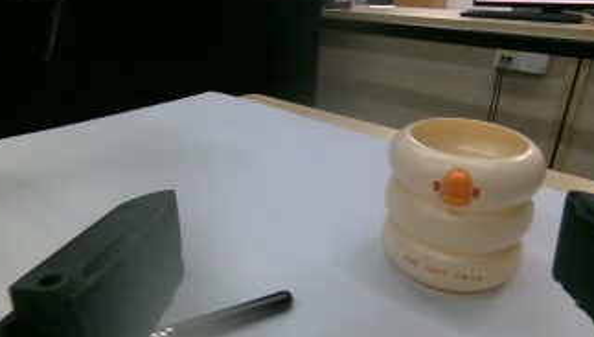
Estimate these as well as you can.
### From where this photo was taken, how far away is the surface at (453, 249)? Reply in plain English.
It's 247 mm away.

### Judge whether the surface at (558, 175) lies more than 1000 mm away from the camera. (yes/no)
No

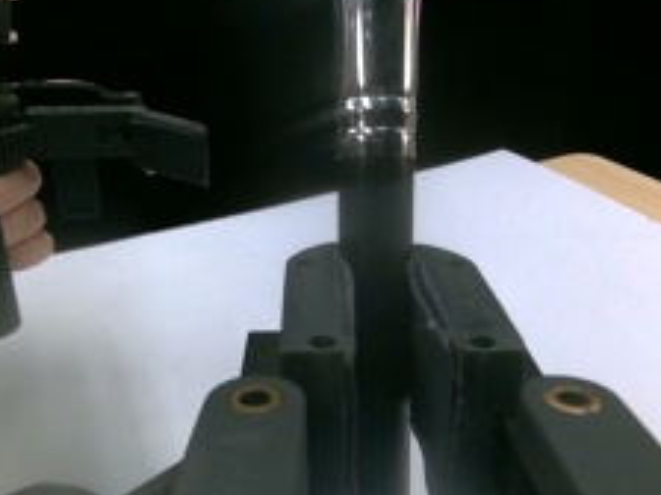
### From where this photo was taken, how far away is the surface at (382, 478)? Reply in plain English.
It's 88 mm away.

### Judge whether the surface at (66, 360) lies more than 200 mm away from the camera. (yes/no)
Yes

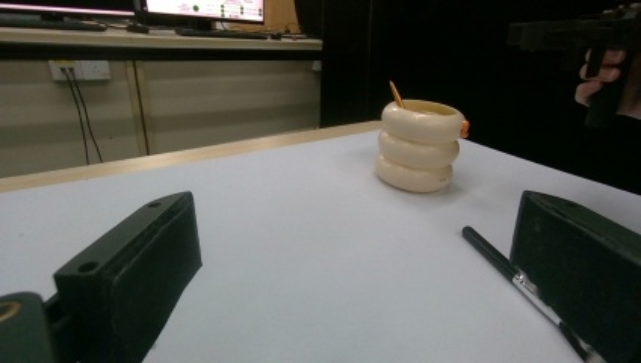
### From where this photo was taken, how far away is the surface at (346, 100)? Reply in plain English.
It's 1563 mm away.

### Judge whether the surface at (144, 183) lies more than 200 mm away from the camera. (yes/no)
Yes

